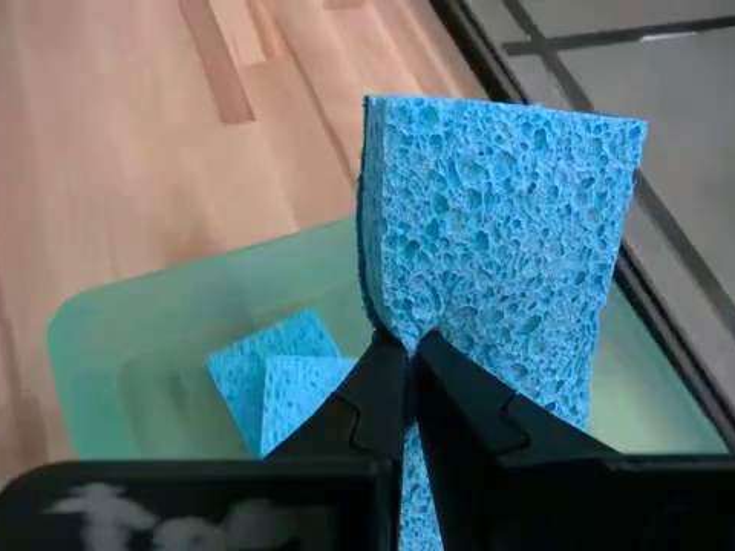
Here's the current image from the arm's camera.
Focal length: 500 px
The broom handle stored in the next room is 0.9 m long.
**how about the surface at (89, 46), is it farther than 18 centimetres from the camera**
yes

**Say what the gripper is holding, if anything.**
The gripper is holding a blue sponge.

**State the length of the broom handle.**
The broom handle is 0.9 m long.

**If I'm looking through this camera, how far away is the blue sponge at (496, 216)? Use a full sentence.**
Along the camera's viewing axis, the blue sponge at (496, 216) is 11 centimetres out.

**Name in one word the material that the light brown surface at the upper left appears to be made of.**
Wood.

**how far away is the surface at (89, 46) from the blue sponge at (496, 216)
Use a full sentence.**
The estimated distance from the surface at (89, 46) to the blue sponge at (496, 216) is 36 centimetres.

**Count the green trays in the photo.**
There is one green tray.

